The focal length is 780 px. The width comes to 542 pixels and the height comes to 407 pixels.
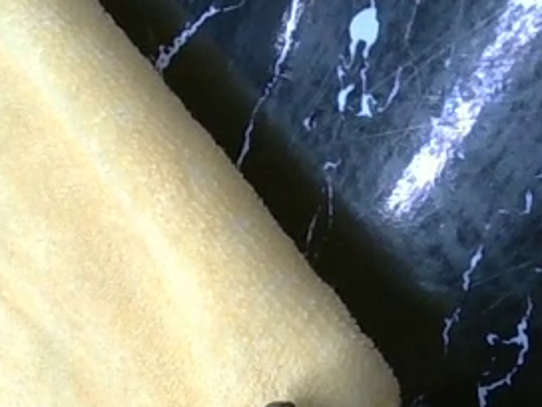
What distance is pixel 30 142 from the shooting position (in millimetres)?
199

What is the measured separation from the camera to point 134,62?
6.76 inches

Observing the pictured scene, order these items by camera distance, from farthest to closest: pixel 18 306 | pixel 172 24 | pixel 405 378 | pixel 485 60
pixel 18 306, pixel 172 24, pixel 405 378, pixel 485 60

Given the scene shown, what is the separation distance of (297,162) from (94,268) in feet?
0.207

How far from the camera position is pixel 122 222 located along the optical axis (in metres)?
0.176

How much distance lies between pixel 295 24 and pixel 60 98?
0.058 m

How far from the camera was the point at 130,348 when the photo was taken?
18.5 cm

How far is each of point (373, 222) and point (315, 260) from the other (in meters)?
0.018

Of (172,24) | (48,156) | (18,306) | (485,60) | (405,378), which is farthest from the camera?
(18,306)

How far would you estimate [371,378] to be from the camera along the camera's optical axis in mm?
140

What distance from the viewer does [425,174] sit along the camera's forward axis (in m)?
0.134

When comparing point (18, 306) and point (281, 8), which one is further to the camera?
point (18, 306)

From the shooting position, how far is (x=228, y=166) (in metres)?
0.161

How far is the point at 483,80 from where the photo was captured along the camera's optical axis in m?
0.122

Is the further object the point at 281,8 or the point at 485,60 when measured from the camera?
the point at 281,8

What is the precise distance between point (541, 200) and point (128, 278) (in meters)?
0.098

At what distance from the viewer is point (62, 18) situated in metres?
0.175

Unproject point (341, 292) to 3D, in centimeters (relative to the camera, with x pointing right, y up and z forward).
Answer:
(1.4, -1.8, 15.4)

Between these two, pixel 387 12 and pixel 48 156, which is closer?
pixel 387 12

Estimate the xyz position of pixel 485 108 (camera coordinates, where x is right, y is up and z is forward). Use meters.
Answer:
(0.034, 0.015, 0.123)

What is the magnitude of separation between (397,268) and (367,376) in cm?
2.1

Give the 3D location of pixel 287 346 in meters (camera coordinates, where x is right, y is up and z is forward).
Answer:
(0.003, -0.027, 0.145)

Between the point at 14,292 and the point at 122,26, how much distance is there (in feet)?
0.269
